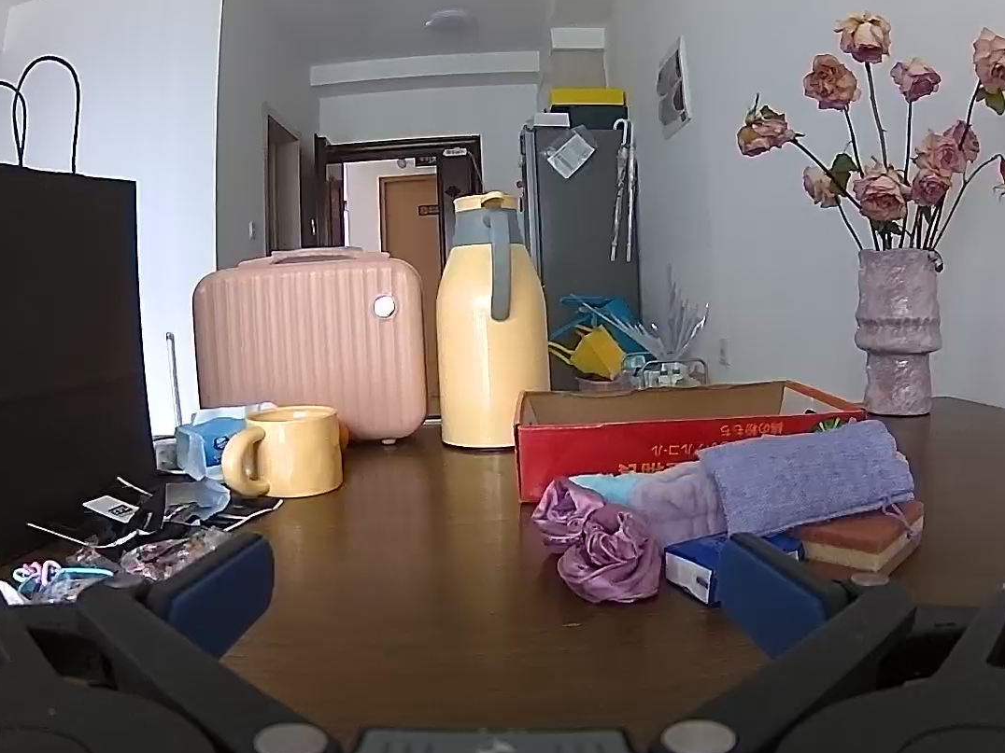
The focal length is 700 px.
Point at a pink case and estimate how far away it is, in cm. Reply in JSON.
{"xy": [297, 326], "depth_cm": 83.2}
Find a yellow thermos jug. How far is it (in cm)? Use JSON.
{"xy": [489, 309], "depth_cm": 79.1}
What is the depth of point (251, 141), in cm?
331.4
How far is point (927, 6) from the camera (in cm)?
92.8
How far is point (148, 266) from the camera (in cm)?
282.2
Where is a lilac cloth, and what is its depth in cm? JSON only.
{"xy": [608, 552], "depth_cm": 39.7}
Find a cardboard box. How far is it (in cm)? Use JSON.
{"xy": [567, 431], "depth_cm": 58.7}
